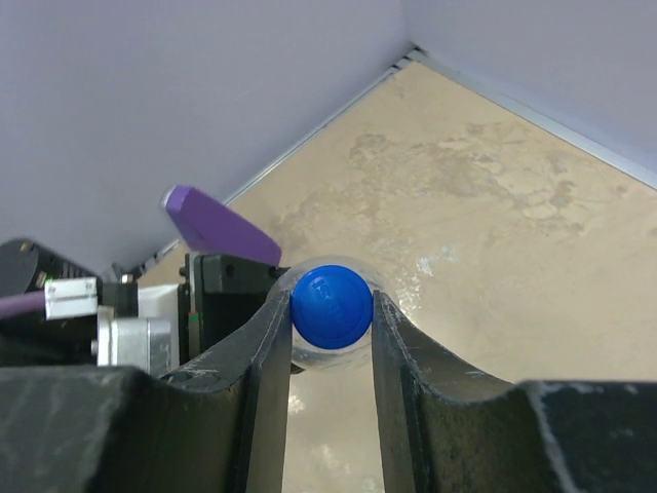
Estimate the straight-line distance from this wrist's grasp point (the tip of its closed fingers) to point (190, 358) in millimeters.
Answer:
109

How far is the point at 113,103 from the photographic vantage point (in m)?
0.593

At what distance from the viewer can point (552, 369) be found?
0.459m

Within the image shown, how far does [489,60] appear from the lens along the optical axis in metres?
0.669

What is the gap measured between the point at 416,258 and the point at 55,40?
0.554 meters

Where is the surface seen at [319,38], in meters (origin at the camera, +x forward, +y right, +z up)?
(0.715, -0.030, 0.382)

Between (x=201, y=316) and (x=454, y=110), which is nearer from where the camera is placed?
(x=201, y=316)

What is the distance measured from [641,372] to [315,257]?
0.434 metres

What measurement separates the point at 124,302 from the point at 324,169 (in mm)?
579

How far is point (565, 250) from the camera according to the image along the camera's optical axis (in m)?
0.518

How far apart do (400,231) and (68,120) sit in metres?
0.509

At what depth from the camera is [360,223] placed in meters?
0.640

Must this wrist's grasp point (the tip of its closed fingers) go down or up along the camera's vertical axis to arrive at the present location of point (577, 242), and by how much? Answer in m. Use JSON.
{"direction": "up", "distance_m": 0.031}

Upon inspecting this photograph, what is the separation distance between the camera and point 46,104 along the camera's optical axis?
548 millimetres

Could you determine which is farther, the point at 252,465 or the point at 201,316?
the point at 201,316

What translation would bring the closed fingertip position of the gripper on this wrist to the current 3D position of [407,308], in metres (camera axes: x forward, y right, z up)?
(0.400, 0.097, -0.058)

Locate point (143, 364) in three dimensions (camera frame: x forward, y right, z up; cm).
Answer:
(16.3, -7.9, -4.5)

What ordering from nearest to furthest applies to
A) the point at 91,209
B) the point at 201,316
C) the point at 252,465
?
the point at 252,465, the point at 201,316, the point at 91,209

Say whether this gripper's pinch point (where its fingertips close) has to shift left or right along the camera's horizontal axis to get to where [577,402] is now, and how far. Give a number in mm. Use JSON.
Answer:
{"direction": "right", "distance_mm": 21}

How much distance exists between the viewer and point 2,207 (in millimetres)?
597

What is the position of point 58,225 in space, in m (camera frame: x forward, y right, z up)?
(0.661, -0.461, 0.045)

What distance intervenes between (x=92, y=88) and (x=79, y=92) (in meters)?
0.018

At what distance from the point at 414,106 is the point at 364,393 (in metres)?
0.501

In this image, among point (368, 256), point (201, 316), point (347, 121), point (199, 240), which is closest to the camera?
point (201, 316)

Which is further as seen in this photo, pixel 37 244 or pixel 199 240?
pixel 199 240

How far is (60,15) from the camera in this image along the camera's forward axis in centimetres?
49.9

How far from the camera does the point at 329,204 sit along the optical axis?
2.226 ft
